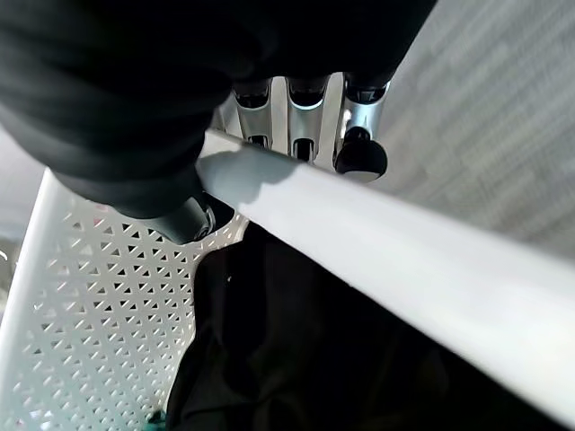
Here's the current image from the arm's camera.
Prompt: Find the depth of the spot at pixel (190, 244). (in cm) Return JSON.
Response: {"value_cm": 17.8}

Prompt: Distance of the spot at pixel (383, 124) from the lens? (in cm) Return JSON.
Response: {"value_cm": 94.4}

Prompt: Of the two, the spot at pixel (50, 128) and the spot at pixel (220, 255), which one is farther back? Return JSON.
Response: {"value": "spot at pixel (220, 255)"}

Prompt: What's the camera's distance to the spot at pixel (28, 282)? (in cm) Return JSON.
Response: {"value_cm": 12.4}

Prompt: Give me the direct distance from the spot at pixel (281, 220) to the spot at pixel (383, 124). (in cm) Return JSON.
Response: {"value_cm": 98.9}

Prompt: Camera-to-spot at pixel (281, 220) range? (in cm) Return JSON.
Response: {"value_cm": 8.9}

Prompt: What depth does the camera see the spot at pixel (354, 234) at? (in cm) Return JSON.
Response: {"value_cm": 7.2}

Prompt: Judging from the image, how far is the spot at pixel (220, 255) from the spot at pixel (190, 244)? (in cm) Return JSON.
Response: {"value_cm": 2.0}

